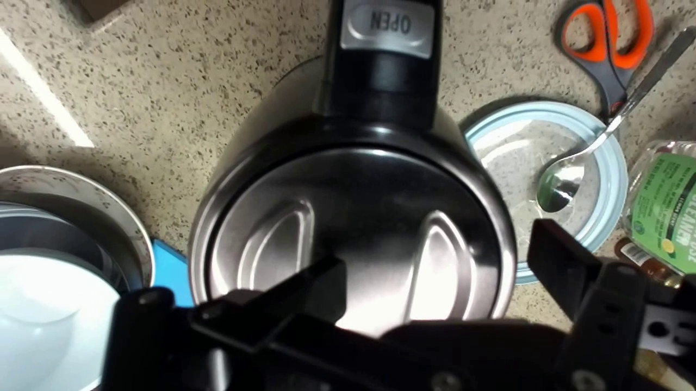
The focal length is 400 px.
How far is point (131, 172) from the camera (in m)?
0.372
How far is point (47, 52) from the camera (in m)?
0.333
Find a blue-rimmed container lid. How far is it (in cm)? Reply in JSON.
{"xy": [530, 131], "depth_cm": 36.9}
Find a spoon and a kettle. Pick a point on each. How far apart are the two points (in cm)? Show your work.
Spoon: pixel (561, 177), depth ≈ 37.1 cm
Kettle: pixel (351, 181), depth ≈ 13.7 cm
Gap in the image plane ≈ 19.7 cm
Depth gap = 37.1 - 13.7 = 23.4 cm
Total distance = √(gap in the image plane² + depth gap²) = √(19.7² + 23.4²) = 30.6 cm
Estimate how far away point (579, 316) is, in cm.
9.1
